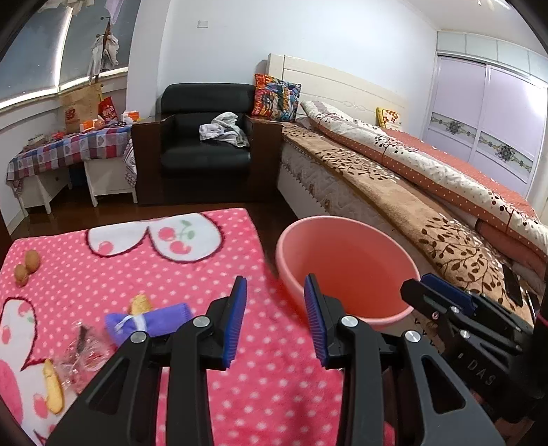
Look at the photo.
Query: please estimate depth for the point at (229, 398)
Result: It's about 145 millimeters away.
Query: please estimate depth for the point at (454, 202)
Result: It's about 533 millimeters away.
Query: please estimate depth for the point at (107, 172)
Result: It's about 1069 millimeters away.
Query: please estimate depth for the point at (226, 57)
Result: It's about 1410 millimeters away.
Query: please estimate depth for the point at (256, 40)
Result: It's about 1375 millimeters away.
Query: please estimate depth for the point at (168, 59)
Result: It's about 1263 millimeters away.
